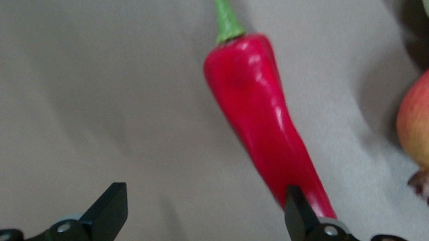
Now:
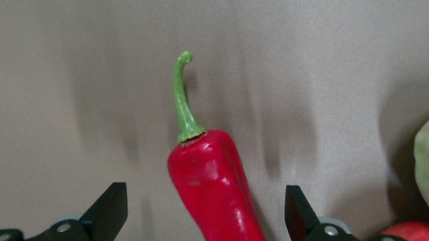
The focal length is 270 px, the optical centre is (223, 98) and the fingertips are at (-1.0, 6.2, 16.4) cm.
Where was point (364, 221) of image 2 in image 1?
[392, 89]
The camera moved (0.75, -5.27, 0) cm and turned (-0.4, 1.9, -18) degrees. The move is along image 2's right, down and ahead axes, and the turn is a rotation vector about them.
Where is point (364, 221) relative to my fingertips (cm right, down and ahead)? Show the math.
In image 1: (392, 89)
Lens distortion: small
With the camera's turn undone = (392, 89) rotated by (0.4, -1.9, 18) degrees = (375, 138)
Disparity in y = 138 - 221 = -83 px
Pixels from centre = 138 - 98 = 40 px
Depth = (focal length * move down - pixels from centre * move ahead) / disparity = (270 * (-5.27) - 40 * 0) / (-83) = (-1422.9 - 0) / (-83) = -1422.9 / (-83) = 17.1 cm
Right of the camera ≈ 9.1 cm
Down from the camera ≈ 7.9 cm
Offset = (right, down, depth) - fingertips = (9.1, 7.9, 17.1) - (-1.0, 6.2, 16.4) = (10.1, 1.7, 0.7) cm
Would the fingertips close on that exact spot? no
